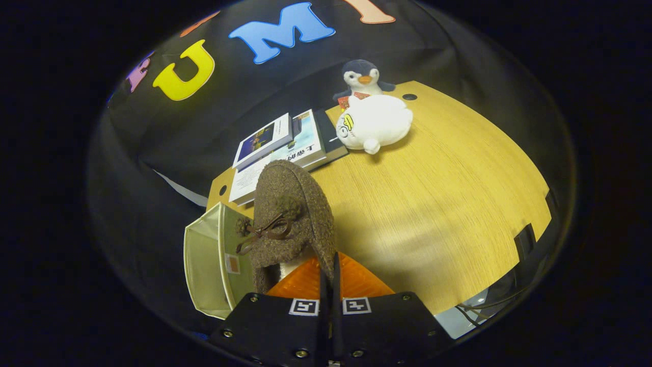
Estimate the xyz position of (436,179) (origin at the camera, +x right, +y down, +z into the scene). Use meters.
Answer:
(0.224, -0.026, 0.302)

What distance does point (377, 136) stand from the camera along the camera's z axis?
346 mm

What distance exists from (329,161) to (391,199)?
203 millimetres

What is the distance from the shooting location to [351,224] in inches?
13.21

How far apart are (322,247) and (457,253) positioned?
0.267 m

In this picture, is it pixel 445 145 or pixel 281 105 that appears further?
pixel 281 105

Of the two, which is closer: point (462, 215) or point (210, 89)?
point (462, 215)

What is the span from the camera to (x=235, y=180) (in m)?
0.478

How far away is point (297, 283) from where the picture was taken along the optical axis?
9.2 centimetres

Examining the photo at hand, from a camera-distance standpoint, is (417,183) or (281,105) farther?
(281,105)

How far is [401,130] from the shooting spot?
33.3 cm

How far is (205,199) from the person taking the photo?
0.964 metres

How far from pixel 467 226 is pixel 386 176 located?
0.218 m

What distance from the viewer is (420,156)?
13.46 inches

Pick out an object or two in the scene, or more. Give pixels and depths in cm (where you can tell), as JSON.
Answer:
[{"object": "white plush seal", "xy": [374, 122], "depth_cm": 33.5}, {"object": "pale translucent storage box", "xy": [201, 254], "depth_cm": 30.1}, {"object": "wooden table", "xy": [448, 204], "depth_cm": 26.8}, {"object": "brown fuzzy shoe", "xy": [293, 204]}, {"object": "penguin toy", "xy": [362, 76], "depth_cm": 33.5}]

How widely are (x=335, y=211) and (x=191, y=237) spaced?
1.255ft

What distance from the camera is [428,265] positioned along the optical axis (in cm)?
23.2

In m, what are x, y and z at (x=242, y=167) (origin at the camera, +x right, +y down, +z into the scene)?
(-0.291, -0.085, 0.496)
